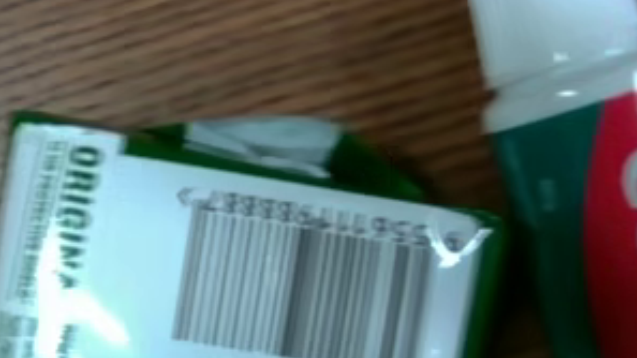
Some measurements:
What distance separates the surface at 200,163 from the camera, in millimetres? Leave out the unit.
76

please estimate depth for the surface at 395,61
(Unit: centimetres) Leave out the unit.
10.5

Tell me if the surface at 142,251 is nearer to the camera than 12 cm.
yes

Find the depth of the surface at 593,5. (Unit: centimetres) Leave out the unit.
8.6

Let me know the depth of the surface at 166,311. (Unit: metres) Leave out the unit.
0.073

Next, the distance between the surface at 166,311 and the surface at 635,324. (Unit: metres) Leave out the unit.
0.053

